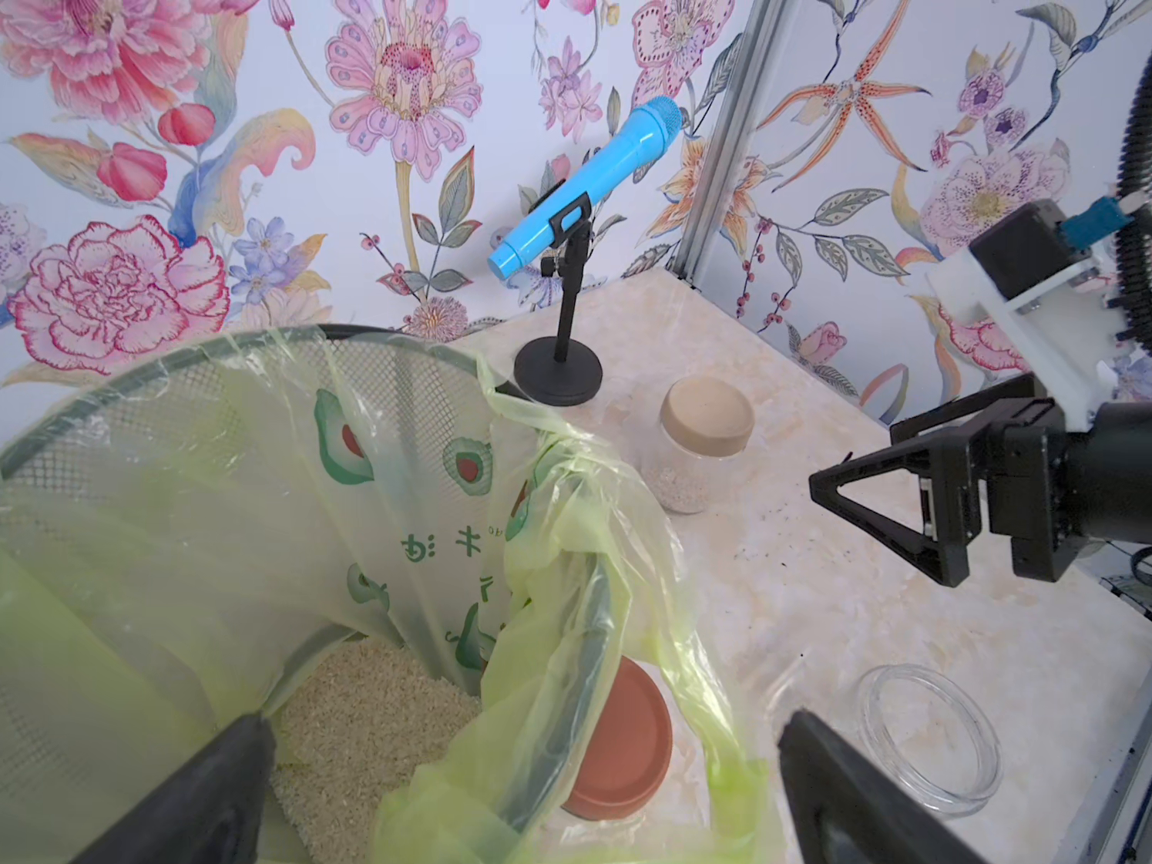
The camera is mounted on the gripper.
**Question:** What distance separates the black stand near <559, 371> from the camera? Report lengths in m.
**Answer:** 0.643 m

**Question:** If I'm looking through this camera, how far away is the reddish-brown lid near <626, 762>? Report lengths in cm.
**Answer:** 28.8 cm

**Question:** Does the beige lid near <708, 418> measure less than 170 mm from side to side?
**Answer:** yes

